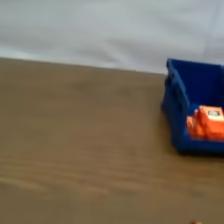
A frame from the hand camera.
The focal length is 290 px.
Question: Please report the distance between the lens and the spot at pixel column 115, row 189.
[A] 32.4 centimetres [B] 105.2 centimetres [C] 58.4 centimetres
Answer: [A]

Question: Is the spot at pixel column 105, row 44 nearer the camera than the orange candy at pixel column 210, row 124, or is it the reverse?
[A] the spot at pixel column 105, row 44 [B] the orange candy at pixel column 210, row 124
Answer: [B]

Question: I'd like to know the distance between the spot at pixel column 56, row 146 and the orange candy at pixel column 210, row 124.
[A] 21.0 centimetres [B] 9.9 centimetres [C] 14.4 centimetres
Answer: [A]

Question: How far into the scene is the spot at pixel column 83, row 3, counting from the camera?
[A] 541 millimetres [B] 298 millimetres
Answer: [A]

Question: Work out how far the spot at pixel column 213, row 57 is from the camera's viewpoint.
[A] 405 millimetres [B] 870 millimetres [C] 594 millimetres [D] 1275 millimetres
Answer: [C]

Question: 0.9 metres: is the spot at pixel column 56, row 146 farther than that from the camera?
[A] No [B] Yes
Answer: [A]

